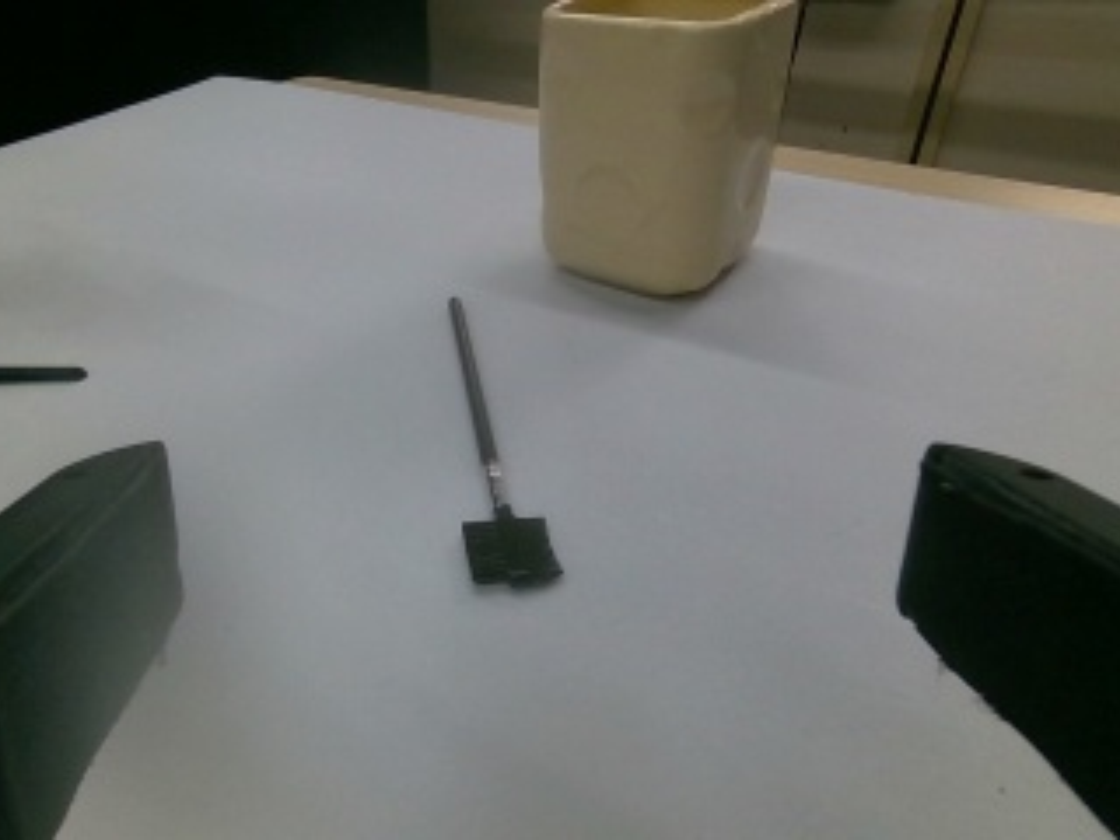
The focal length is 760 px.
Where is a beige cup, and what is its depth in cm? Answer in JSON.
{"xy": [663, 68], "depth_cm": 26.7}
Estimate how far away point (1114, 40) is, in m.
1.090
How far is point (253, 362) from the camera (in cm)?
30.9
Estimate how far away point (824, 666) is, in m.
0.184
